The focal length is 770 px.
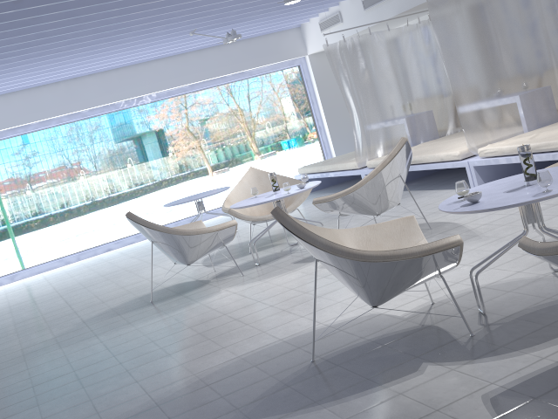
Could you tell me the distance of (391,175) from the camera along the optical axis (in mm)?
5996

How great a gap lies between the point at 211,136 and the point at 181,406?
997 cm

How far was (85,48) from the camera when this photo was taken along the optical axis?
876 cm

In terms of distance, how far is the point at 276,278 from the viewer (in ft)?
19.2

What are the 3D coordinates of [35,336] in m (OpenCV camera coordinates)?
(-1.95, 1.01, 6.35)

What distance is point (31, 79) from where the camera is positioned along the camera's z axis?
32.5ft

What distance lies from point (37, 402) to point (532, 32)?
18.5ft

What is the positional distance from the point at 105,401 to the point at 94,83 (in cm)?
758

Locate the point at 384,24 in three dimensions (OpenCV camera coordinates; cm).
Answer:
(140, -247, 1017)

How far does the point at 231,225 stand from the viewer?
6.22 metres

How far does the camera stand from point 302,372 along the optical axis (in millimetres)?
3587

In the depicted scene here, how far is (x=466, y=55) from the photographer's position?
7.19 meters

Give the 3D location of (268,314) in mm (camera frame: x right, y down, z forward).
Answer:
(-65, 652, 4847)

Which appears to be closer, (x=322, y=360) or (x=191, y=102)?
(x=322, y=360)

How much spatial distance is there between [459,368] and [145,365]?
6.82 feet

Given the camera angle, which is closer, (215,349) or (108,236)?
(215,349)

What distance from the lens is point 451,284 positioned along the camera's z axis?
4.32 meters

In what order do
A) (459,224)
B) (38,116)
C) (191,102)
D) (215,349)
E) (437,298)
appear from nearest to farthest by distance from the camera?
(437,298) < (215,349) < (459,224) < (38,116) < (191,102)

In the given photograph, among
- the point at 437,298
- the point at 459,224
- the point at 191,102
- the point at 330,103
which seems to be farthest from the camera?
the point at 191,102

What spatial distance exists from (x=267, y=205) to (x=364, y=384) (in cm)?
473

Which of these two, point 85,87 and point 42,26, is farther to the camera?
point 85,87

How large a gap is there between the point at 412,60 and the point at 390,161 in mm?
3979

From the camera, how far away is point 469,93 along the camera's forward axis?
7.20 m
